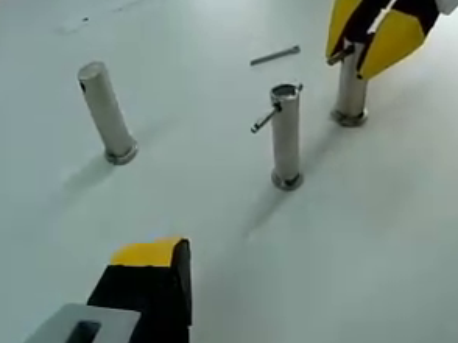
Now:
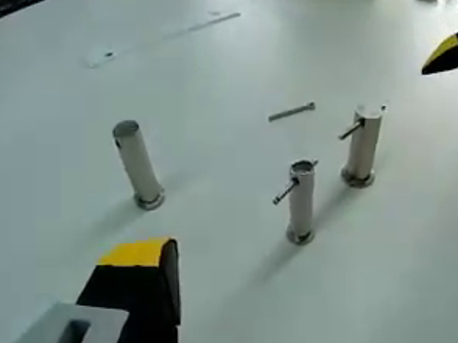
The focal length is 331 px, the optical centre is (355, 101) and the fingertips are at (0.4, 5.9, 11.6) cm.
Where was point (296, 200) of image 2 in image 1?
[280, 139]
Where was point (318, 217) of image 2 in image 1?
[306, 160]
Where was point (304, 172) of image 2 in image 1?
[287, 97]
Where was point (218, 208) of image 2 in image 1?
[196, 156]
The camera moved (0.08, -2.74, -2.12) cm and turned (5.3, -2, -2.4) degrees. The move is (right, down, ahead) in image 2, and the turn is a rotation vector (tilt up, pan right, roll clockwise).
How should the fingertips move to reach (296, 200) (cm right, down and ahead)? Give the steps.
Match in image 1: (280, 139)
Lens distortion: too large to triangulate
Estimated depth ≈ 18.1 cm
Right of the camera ≈ -3.4 cm
Down from the camera ≈ 5.6 cm
Offset = (right, down, depth) − fingertips = (-3.4, 5.6, 18.1) − (0.4, 5.9, 11.6) = (-3.8, -0.3, 6.5) cm
Would closing now pinch that exact spot? no
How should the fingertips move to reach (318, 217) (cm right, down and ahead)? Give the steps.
Match in image 1: (306, 160)
Lens distortion: too large to triangulate
Estimated depth ≈ 22.3 cm
Right of the camera ≈ -2.6 cm
Down from the camera ≈ 8.2 cm
Offset = (right, down, depth) − fingertips = (-2.6, 8.2, 22.3) − (0.4, 5.9, 11.6) = (-3.0, 2.3, 10.7) cm
Would closing now pinch that exact spot? no
